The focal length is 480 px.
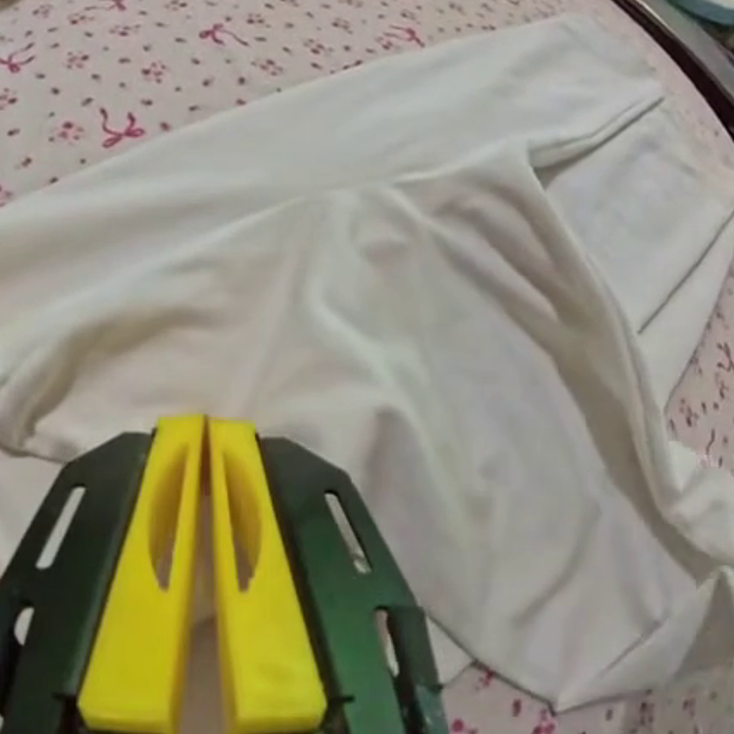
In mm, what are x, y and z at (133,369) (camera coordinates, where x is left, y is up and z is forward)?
(84, 0, 162)

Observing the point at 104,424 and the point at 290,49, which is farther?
the point at 290,49

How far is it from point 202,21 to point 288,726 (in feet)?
1.19

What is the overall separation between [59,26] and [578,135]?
353 mm

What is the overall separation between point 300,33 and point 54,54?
159 mm

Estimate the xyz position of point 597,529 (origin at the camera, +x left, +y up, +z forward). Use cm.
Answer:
(-11.4, -7.2, 21.8)

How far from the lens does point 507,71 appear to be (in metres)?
0.33

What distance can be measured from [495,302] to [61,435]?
20.1cm

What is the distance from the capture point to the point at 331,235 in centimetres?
22.3

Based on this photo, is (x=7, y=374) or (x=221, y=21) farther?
(x=221, y=21)

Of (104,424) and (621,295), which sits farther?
(621,295)

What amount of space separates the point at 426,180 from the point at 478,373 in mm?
108

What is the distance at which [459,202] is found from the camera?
0.26m

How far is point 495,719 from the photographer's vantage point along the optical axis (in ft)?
0.56

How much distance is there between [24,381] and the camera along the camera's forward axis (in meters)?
0.14

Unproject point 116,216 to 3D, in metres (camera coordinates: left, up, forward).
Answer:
(0.103, 0.069, 0.186)

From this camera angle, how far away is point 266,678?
60 millimetres

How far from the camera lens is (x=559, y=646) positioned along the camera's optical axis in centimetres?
19.1

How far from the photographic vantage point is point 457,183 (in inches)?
10.19

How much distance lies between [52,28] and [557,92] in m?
0.36

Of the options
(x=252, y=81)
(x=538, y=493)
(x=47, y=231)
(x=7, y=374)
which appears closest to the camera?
(x=7, y=374)

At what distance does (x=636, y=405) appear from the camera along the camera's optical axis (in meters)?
0.24

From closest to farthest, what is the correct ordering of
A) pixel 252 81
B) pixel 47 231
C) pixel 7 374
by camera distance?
pixel 7 374, pixel 47 231, pixel 252 81
